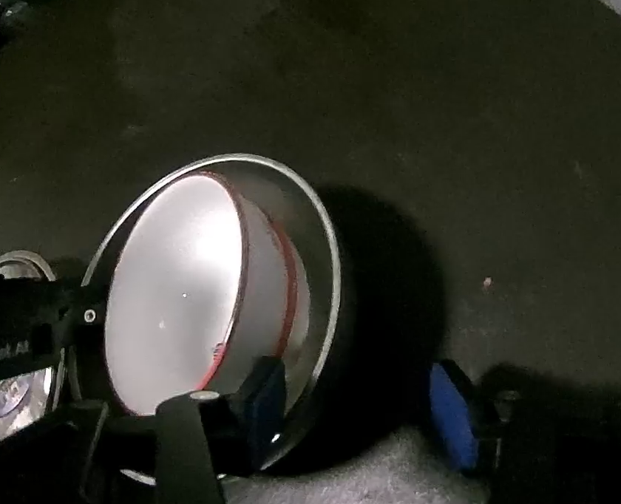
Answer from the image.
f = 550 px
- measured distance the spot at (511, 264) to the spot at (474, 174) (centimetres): 4
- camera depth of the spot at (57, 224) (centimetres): 35
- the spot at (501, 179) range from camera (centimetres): 21
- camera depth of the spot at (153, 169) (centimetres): 32
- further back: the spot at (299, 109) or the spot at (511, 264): spot at (299, 109)
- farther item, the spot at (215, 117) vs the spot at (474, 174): spot at (215, 117)
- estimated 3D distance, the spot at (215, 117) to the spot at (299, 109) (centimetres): 6
